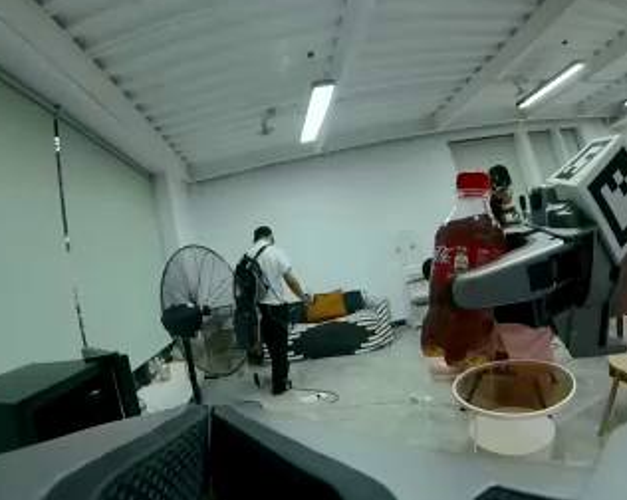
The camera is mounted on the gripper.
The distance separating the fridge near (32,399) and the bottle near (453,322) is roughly 69 centimetres.
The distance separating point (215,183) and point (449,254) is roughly 407 centimetres.
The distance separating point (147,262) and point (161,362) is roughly 94 centimetres.
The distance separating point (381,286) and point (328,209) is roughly 128 centimetres.
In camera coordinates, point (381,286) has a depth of 431 centimetres.
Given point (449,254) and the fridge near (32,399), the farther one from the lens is the fridge near (32,399).
